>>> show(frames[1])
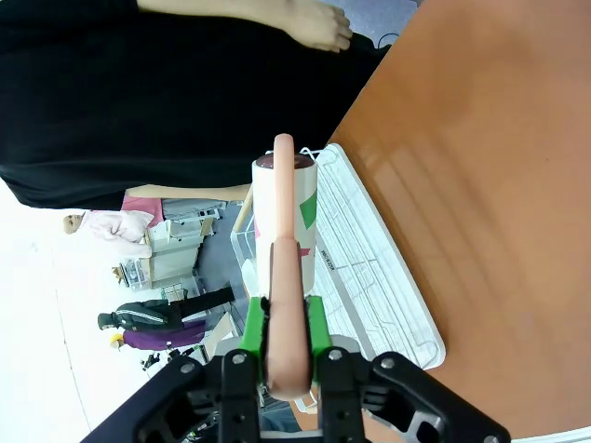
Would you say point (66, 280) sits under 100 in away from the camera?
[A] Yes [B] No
B
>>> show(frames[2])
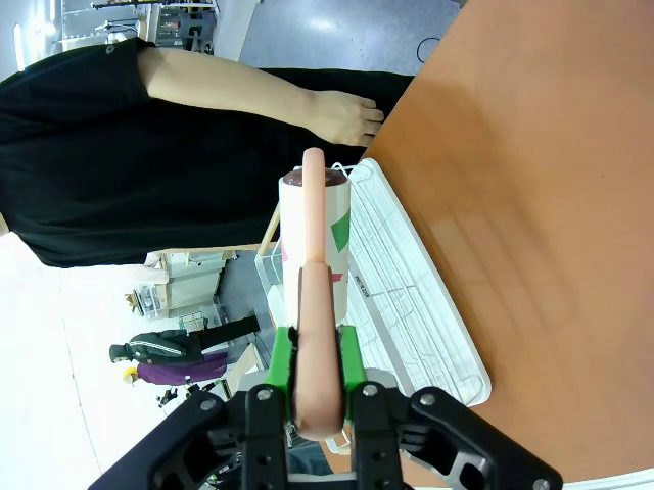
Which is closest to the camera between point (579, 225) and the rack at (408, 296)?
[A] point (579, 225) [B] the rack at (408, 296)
A
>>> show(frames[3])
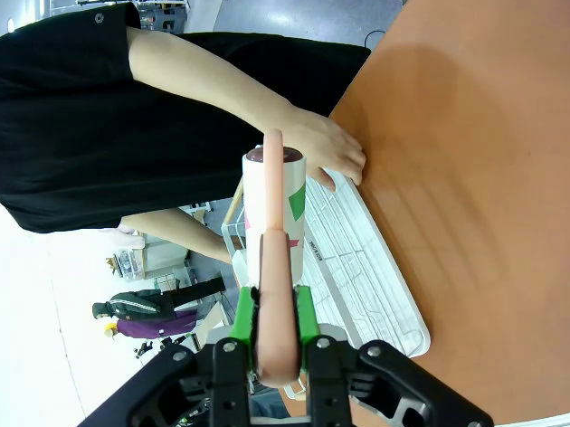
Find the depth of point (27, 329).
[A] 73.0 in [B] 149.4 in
B
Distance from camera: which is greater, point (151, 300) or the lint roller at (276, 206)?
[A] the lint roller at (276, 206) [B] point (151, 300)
B
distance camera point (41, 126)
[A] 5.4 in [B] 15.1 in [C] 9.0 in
B
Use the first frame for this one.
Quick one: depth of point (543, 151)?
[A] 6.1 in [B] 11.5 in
B
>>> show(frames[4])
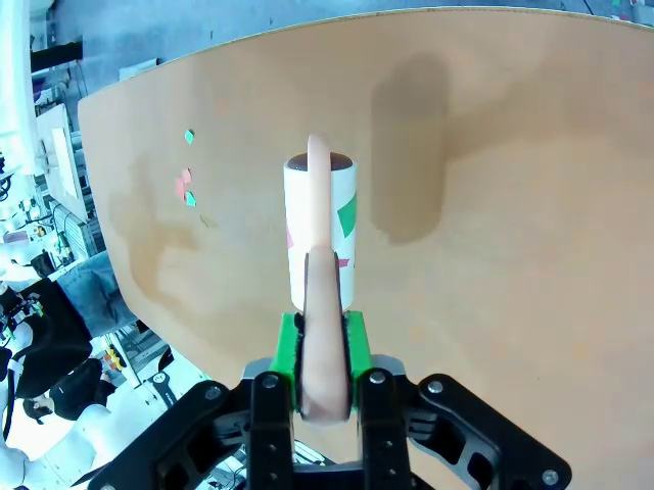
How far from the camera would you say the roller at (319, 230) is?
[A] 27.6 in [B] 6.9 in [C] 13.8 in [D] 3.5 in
B
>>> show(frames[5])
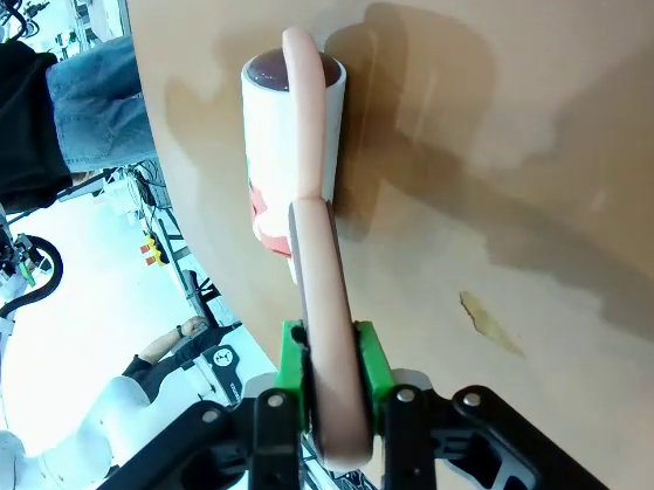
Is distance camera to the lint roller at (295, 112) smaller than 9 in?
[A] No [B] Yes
B
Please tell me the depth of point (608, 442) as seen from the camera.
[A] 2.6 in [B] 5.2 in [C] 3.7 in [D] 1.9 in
B
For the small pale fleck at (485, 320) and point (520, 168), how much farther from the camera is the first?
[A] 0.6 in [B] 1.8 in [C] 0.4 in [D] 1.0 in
B
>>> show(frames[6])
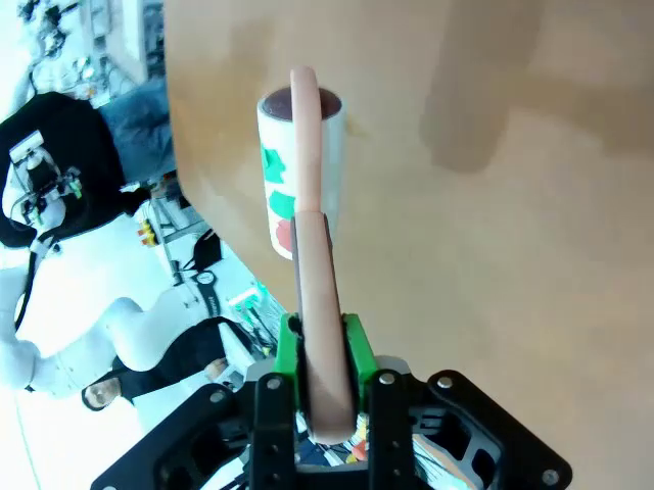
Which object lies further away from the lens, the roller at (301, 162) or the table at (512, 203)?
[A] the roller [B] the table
B
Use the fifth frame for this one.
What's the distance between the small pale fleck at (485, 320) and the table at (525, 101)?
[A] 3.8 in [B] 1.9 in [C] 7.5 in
A
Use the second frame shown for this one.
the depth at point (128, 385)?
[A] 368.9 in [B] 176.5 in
B
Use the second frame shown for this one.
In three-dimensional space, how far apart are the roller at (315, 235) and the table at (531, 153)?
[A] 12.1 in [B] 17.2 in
A
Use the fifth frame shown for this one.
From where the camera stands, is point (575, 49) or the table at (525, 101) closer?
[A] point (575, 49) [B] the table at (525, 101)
A
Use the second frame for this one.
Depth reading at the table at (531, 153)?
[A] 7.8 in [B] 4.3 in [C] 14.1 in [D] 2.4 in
C
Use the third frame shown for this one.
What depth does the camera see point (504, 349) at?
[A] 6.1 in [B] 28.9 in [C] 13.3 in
C
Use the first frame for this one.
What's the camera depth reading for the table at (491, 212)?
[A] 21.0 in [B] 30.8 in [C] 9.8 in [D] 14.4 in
D
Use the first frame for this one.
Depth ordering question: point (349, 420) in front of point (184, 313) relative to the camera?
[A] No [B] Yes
B
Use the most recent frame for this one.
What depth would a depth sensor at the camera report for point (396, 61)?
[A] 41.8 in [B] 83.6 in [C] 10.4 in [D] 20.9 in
C
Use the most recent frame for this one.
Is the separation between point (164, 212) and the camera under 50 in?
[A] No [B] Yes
A
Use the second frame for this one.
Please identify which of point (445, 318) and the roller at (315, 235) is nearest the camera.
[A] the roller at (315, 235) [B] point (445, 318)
A
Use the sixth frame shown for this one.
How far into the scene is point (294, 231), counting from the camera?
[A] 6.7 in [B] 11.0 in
A
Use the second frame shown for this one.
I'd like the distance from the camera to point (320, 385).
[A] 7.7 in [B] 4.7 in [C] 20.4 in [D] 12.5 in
B
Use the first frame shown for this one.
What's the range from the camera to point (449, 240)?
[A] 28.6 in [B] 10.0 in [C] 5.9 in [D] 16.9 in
D
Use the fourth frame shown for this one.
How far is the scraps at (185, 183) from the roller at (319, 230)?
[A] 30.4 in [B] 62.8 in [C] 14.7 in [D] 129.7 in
C
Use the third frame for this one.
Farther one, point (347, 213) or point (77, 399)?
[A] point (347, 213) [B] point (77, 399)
B
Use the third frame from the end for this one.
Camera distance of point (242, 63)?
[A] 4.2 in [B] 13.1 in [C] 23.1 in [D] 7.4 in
B
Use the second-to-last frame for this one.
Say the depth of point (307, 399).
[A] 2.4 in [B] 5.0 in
B
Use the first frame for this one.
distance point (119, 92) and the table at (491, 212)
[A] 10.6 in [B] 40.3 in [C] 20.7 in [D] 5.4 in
C
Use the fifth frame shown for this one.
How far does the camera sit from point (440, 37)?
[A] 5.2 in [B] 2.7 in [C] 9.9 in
A
